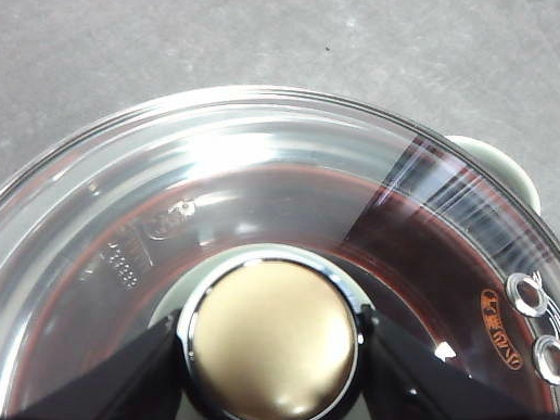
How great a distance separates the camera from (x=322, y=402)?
0.340 ft

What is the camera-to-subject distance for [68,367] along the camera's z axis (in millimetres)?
164

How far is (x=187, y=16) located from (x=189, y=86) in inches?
3.33

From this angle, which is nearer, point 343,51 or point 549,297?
point 549,297

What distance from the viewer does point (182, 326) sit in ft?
0.38

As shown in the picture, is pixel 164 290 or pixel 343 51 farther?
pixel 343 51

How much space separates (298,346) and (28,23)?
1.512 ft

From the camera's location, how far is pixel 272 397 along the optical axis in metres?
0.10

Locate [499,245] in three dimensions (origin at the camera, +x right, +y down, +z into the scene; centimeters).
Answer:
(7.6, 1.2, 17.2)

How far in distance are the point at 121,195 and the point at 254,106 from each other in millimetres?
58

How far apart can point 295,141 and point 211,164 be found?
0.03m

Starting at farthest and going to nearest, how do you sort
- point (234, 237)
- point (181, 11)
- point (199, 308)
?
1. point (181, 11)
2. point (234, 237)
3. point (199, 308)

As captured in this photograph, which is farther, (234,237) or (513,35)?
(513,35)

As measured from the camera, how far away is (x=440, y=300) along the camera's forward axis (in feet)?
0.58

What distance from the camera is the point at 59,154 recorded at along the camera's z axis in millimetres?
172

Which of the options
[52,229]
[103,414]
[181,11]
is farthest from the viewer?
[181,11]

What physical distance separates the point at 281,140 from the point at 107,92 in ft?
0.92

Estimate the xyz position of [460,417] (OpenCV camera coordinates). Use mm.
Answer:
(28, 32, 77)

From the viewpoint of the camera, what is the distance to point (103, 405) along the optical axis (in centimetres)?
8.1

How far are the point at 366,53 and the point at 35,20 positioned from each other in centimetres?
30.3

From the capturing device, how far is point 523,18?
481 millimetres

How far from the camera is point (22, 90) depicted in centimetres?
41.4

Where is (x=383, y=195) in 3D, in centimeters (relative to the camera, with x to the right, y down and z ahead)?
(3.8, -0.5, 18.2)
